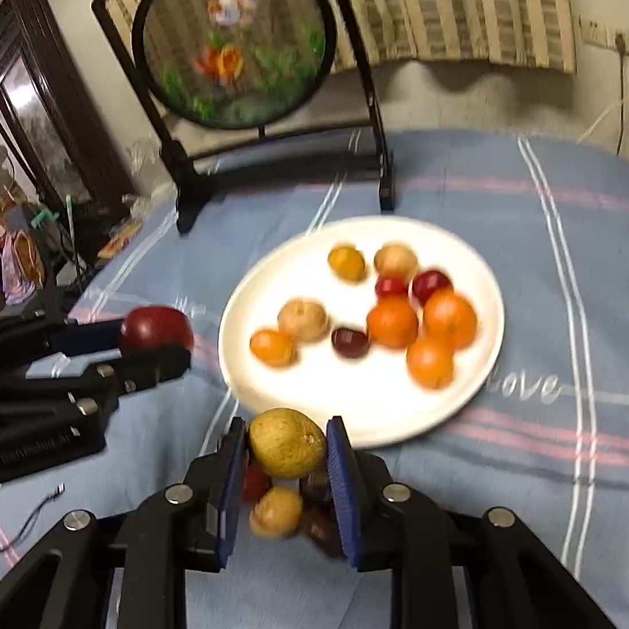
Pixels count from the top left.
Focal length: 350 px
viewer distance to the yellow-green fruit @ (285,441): 11.0 cm.
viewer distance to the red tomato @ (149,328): 16.4 cm.
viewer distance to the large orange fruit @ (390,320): 27.1 cm.
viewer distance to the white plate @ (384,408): 26.2 cm.
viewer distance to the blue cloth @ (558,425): 20.1 cm.
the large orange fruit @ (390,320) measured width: 4.2 cm.
